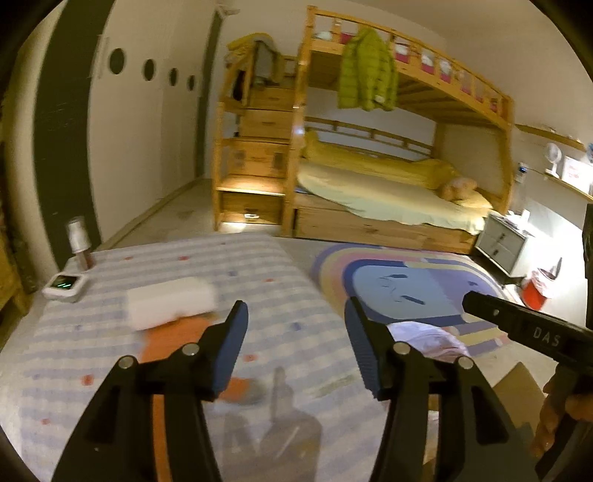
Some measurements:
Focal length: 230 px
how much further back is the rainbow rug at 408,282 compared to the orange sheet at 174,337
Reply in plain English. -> From the viewpoint, the rainbow rug at 408,282 is farther than the orange sheet at 174,337 by approximately 0.93 m.
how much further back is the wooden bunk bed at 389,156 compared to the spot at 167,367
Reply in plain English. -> From the viewpoint, the wooden bunk bed at 389,156 is farther than the spot at 167,367 by approximately 2.43 m.
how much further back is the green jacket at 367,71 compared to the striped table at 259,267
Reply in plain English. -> From the viewpoint, the green jacket at 367,71 is farther than the striped table at 259,267 by approximately 0.59 m.
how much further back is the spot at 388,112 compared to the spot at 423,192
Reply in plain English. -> From the viewpoint, the spot at 388,112 is farther than the spot at 423,192 by approximately 0.44 m.
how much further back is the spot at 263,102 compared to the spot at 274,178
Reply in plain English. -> From the viewpoint, the spot at 263,102 is farther than the spot at 274,178 by approximately 0.29 m.
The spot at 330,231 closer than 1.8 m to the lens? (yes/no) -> yes
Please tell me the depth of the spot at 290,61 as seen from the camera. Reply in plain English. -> Relative to the camera, the spot at 290,61 sits at a depth of 1.84 m.
